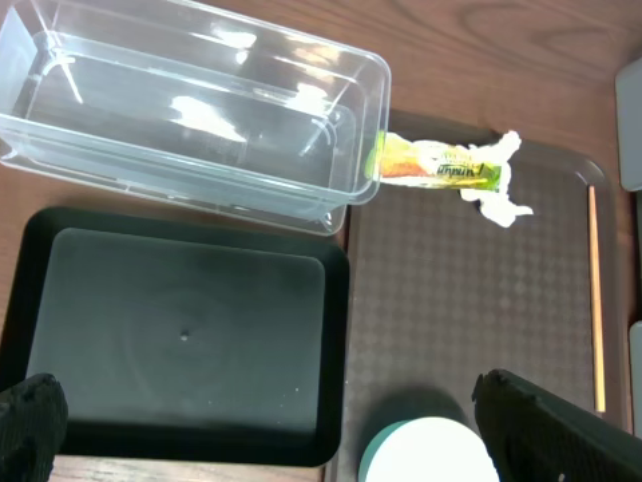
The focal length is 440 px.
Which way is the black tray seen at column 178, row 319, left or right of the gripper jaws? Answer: left
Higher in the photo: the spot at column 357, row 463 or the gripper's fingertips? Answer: the gripper's fingertips
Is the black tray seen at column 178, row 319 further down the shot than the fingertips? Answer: no
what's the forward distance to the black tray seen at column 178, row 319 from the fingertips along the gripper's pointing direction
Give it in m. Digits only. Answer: 0.243
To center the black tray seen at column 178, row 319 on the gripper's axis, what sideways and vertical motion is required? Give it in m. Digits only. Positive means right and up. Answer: (-0.077, -0.158)
